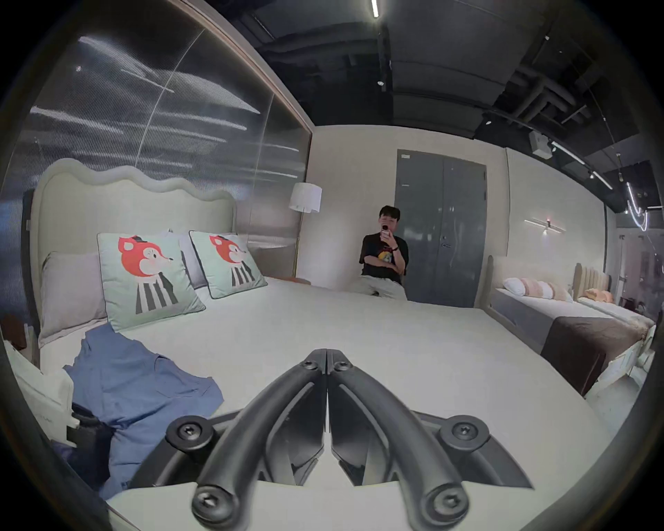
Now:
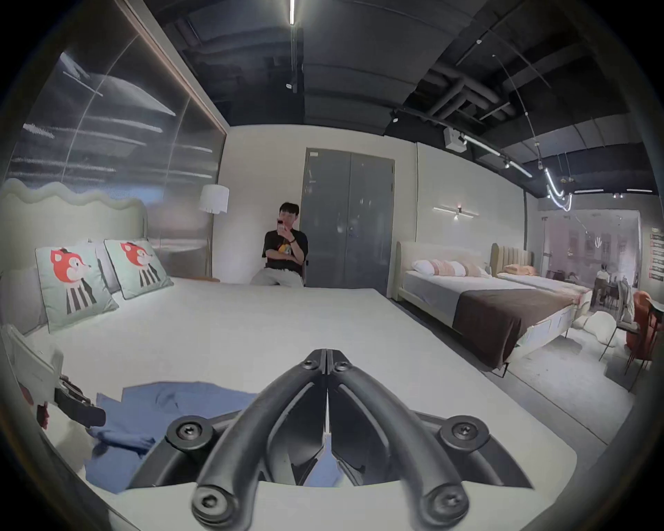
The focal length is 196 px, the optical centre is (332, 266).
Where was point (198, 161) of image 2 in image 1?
[285, 160]
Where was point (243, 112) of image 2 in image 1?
[327, 112]
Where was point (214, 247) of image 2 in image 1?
[300, 246]
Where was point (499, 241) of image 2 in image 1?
[582, 261]
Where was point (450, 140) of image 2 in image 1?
[537, 146]
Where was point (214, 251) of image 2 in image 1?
[300, 251]
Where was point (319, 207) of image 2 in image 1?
[412, 213]
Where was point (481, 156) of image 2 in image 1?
[566, 164]
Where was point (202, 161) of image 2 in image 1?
[289, 161]
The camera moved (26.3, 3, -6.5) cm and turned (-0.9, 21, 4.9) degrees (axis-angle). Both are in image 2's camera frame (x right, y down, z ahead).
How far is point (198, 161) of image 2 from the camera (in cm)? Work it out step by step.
Match in image 1: (285, 160)
Lens distortion: too large to triangulate
Depth by eye: about 194.4 cm
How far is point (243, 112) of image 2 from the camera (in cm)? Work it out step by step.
Match in image 1: (327, 112)
Lens distortion: too large to triangulate
Depth by eye: about 248.3 cm
